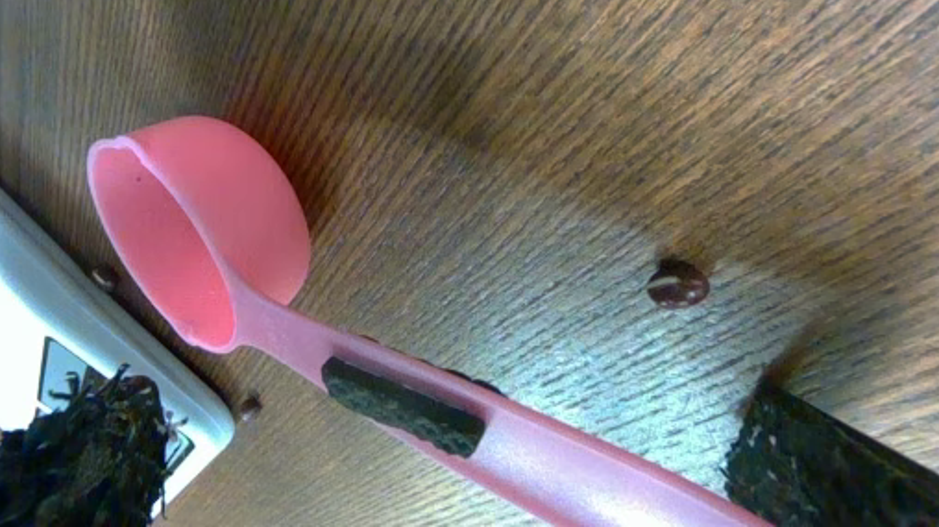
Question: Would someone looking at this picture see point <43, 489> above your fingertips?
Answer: no

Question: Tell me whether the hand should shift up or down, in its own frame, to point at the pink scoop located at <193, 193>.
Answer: up

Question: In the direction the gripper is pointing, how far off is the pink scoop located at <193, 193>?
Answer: roughly 22 mm

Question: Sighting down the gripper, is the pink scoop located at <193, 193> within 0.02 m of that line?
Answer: no

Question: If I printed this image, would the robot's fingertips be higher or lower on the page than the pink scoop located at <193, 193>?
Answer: lower

